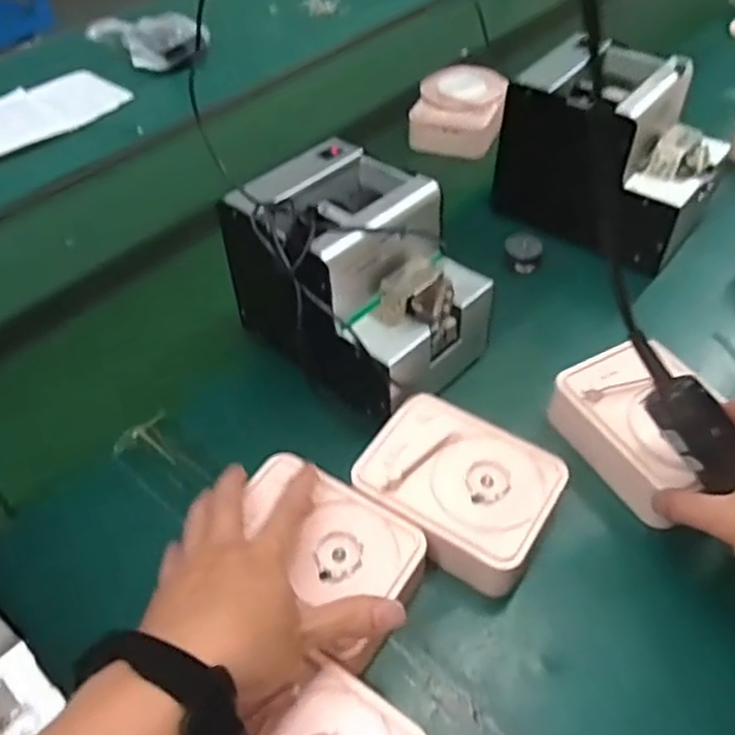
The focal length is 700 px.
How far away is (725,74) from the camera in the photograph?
1.035 m

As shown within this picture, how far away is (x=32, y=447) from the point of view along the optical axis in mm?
575

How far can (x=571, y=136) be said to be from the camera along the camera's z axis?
649mm

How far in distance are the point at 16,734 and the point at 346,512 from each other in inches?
8.67

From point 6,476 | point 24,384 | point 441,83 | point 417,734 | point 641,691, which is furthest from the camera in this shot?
point 441,83

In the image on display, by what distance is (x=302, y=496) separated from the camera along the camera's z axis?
44.5 centimetres

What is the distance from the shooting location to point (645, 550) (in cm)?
48.3

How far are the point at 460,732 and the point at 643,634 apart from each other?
0.128 m

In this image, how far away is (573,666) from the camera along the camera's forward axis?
440mm

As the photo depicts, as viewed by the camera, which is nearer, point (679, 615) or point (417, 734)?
point (417, 734)

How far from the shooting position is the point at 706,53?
105.2 cm

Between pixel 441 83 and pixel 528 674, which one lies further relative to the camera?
pixel 441 83

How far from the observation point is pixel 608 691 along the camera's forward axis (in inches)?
16.90

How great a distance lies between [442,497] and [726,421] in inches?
7.09

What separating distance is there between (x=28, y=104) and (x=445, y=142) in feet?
1.918

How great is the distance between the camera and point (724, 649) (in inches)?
17.02

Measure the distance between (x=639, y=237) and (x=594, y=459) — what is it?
242 millimetres

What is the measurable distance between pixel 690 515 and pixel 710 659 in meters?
0.083

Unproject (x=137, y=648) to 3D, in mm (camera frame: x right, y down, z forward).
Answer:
(-101, 123, 305)

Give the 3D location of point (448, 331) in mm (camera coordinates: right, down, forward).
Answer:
(61, -28, 543)

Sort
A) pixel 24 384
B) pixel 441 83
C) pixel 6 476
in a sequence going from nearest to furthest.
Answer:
1. pixel 6 476
2. pixel 24 384
3. pixel 441 83

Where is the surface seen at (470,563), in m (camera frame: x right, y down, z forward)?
(0.064, 0.124, 0.453)
